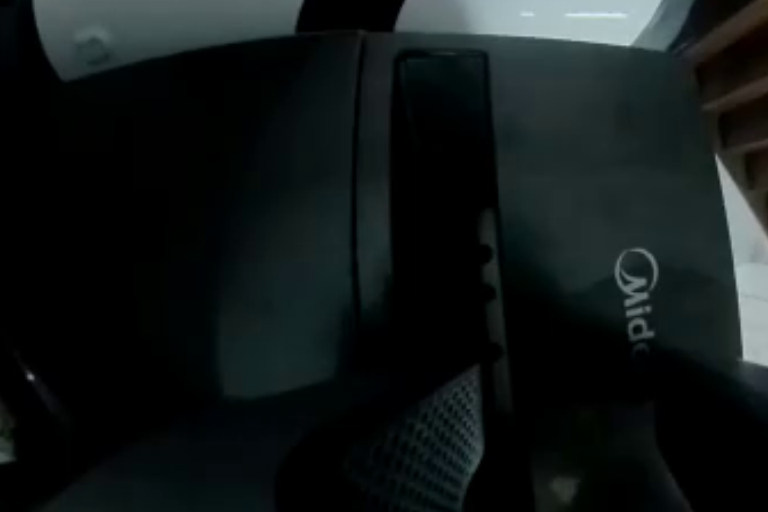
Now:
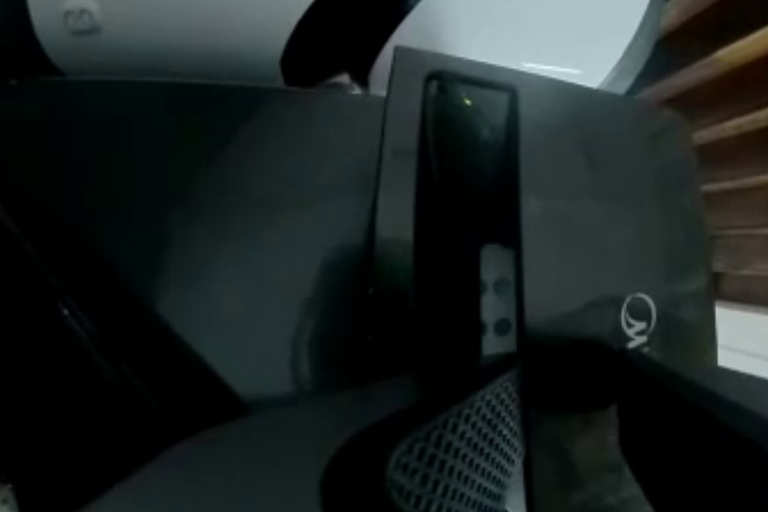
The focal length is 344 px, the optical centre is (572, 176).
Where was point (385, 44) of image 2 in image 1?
[398, 14]
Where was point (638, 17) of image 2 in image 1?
out of view
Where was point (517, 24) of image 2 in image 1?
out of view
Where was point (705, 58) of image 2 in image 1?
out of view
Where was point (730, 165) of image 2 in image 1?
out of view
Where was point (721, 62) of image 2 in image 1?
out of view
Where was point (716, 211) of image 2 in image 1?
out of view
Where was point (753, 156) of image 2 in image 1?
out of view
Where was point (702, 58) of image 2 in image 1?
out of view
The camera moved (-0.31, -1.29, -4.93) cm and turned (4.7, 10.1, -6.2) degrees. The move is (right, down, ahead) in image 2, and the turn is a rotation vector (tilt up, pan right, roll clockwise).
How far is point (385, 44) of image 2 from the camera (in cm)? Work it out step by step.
Match in image 1: (398, 14)
Lens distortion: too large to triangulate
Estimated depth ~ 31.3 cm
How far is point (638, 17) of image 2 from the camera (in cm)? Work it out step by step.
Match in image 1: out of view, so can't triangulate
Estimated depth ~ 43.2 cm
